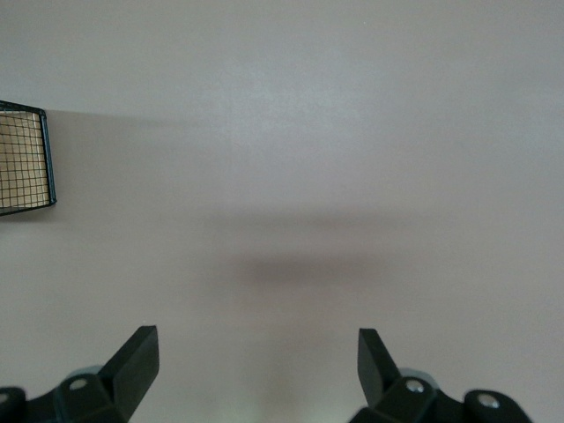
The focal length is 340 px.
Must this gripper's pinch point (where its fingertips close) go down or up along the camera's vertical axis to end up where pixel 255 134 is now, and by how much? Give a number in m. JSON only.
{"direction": "up", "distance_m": 0.188}

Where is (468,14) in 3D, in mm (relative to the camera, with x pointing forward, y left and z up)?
(521, -284, 306)

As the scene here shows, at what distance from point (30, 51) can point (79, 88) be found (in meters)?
0.09

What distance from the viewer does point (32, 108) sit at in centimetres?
53.3

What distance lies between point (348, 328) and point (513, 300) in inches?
11.45

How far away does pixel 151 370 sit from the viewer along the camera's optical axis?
141 mm

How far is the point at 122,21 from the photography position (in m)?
0.53

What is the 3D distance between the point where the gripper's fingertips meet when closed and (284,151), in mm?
428

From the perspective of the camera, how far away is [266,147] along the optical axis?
0.56 m

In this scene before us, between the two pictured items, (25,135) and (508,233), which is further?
(508,233)

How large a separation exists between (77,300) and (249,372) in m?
0.34

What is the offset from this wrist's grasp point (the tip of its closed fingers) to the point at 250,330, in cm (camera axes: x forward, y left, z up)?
(44.6, 4.9, -15.2)

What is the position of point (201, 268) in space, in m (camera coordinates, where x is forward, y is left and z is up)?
(0.594, 0.144, -0.097)

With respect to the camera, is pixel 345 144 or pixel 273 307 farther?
pixel 273 307

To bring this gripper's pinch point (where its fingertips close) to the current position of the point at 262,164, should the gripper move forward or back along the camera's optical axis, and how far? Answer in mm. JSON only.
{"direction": "forward", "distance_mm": 400}

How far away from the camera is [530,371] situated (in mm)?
609

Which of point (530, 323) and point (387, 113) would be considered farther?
point (530, 323)

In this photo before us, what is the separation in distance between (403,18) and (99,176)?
555 millimetres

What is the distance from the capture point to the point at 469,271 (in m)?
0.58

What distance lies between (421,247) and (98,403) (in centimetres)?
55.9

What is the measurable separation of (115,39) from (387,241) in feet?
1.81

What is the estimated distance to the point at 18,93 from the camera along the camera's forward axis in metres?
0.56

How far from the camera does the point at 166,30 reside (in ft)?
1.75

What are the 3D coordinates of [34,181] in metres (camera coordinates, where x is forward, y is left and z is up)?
(0.548, 0.405, 0.050)

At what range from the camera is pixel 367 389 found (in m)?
0.13
